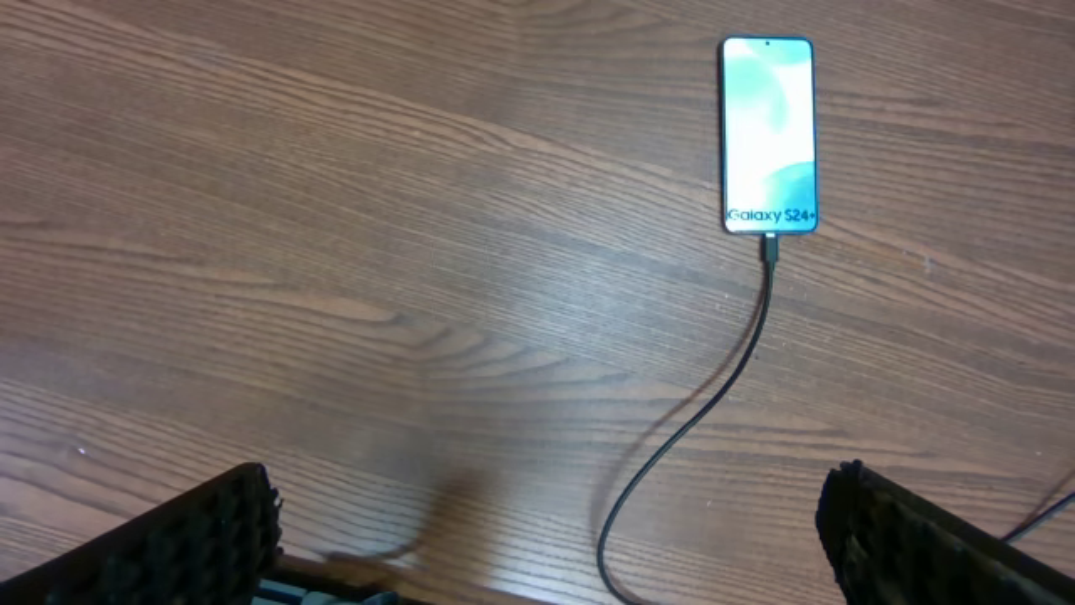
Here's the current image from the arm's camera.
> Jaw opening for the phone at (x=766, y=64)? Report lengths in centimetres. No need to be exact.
7 centimetres.
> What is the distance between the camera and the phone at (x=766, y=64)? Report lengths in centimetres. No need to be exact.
43 centimetres.
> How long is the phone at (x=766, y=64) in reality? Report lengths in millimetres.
155 millimetres.
